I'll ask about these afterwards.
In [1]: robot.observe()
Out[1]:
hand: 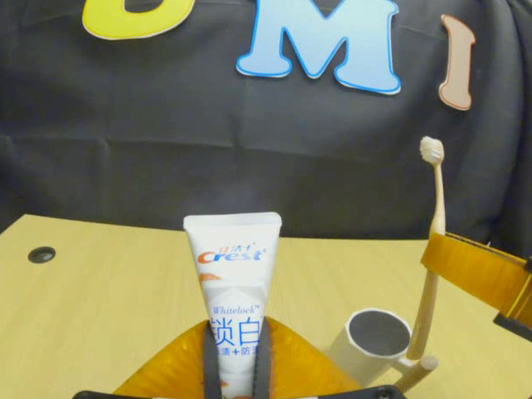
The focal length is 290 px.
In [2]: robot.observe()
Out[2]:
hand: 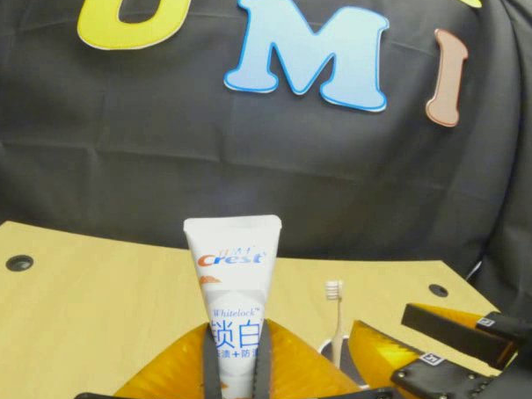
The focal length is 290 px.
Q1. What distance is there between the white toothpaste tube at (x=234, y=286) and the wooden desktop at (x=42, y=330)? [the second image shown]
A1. 15.0 inches

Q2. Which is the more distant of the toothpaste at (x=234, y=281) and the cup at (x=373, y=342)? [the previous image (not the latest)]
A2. The cup

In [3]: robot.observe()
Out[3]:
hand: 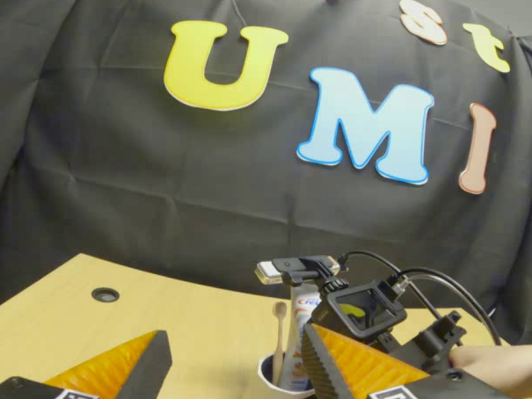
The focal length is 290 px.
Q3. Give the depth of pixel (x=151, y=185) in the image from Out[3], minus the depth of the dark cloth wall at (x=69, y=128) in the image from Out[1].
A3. 7.3 inches

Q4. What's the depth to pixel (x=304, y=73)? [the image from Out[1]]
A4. 25.2 inches

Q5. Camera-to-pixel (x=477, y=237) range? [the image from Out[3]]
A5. 33.7 inches

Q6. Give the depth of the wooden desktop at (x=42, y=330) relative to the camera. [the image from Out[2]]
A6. 10.4 inches

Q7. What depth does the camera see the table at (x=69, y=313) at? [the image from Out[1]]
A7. 12.3 inches

